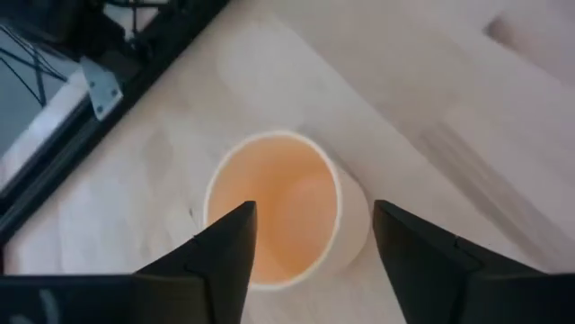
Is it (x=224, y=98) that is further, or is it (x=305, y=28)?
(x=224, y=98)

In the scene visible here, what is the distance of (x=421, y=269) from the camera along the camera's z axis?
0.243 feet

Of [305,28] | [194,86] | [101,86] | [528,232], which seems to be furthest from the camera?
[101,86]

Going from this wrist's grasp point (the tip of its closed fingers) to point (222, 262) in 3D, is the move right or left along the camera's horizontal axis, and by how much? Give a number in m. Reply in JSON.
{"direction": "left", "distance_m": 0.026}

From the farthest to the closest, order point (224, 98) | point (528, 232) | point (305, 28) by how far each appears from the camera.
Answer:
1. point (224, 98)
2. point (305, 28)
3. point (528, 232)

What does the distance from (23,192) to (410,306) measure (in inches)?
22.36

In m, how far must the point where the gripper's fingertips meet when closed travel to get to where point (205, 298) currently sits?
0.06

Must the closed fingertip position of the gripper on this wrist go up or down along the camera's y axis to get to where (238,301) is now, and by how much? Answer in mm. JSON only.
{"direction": "down", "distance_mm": 20}

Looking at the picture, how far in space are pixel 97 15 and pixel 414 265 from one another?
40.1cm

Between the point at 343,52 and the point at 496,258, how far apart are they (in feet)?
0.77

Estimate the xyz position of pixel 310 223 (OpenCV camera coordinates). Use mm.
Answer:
(16, 46, 226)

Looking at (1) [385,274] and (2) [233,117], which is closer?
(1) [385,274]

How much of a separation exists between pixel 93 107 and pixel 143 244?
213 millimetres

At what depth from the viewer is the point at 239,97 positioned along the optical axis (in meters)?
0.31

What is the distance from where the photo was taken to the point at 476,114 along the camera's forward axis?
0.20 m

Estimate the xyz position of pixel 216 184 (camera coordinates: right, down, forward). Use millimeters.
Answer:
(-44, 12, 178)

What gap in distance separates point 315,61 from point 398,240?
0.736 feet

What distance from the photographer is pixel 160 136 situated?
35.0 cm

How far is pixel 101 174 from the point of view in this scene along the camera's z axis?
38.5 cm

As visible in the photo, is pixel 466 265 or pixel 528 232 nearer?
pixel 466 265

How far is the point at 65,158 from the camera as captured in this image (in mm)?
406

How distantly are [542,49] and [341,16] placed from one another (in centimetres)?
15.9

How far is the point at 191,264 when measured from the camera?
6.1cm

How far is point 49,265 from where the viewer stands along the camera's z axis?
15.16 inches

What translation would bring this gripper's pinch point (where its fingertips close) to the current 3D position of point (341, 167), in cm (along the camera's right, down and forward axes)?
(3.2, -1.6, 12.7)

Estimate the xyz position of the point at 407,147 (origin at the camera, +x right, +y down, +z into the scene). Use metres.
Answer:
(0.089, -0.013, 0.218)

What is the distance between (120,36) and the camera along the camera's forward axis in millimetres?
351
